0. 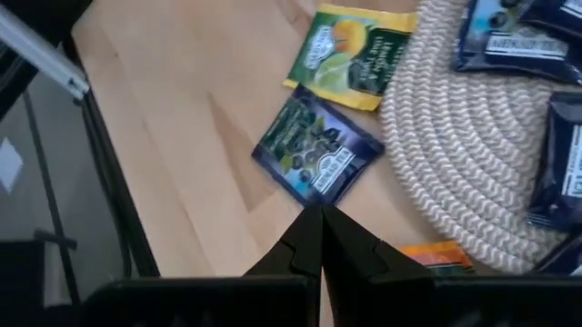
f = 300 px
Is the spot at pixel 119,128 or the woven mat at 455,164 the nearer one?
woven mat at 455,164
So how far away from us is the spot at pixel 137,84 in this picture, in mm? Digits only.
304
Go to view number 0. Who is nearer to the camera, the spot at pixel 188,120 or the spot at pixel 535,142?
spot at pixel 535,142
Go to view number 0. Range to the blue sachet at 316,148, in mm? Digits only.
200
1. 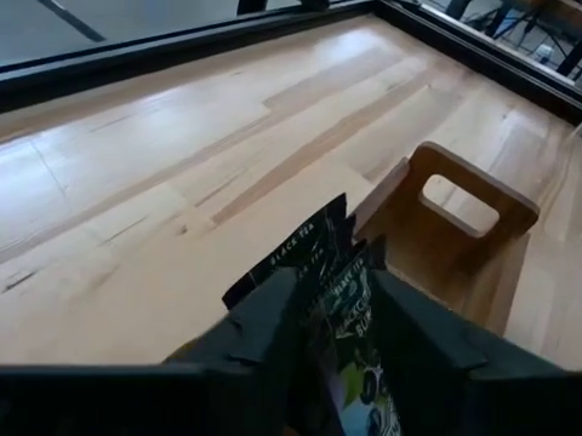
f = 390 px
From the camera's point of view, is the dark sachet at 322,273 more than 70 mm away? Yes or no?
yes
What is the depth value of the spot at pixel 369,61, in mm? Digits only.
430
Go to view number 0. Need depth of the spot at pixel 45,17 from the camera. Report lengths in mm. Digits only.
347
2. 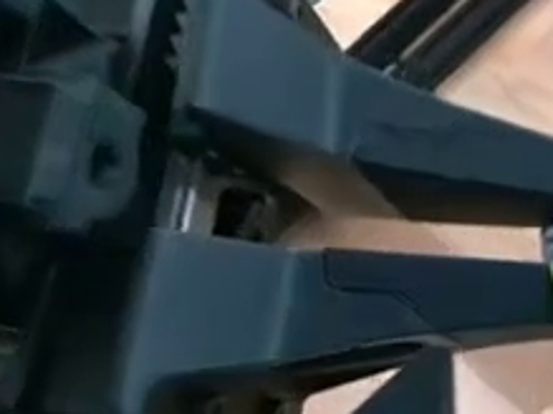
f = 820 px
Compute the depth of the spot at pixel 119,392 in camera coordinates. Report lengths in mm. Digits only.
115
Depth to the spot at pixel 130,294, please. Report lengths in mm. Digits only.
122
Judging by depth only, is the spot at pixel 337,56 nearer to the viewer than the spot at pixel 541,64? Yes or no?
yes
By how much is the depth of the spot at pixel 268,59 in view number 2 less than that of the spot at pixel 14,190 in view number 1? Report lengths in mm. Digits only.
73
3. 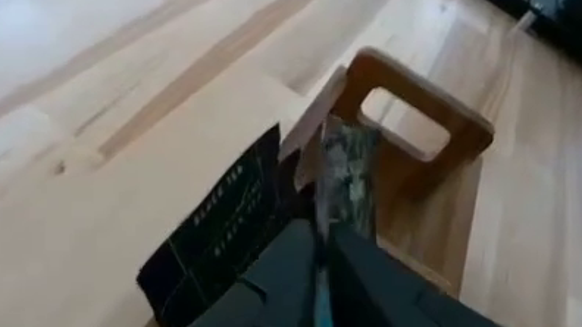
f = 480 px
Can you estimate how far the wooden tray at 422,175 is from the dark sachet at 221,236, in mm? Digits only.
120
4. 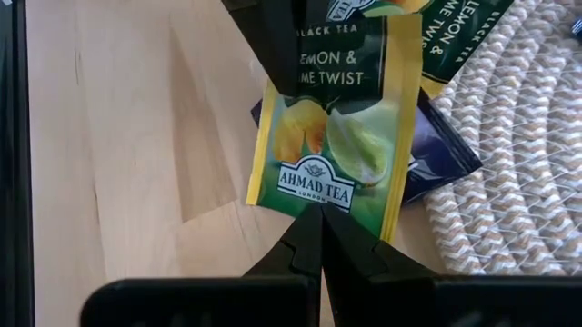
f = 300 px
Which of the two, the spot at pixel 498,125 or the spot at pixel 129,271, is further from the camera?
spot at pixel 129,271
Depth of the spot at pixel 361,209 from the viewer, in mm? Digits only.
102
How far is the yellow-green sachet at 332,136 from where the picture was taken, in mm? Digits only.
107
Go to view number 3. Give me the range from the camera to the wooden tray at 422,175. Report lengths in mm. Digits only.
226
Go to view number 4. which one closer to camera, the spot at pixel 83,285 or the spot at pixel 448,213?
spot at pixel 448,213
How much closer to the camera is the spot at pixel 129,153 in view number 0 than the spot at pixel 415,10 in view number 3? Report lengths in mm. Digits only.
127
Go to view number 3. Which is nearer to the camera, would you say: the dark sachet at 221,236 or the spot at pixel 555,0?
dark sachet at 221,236
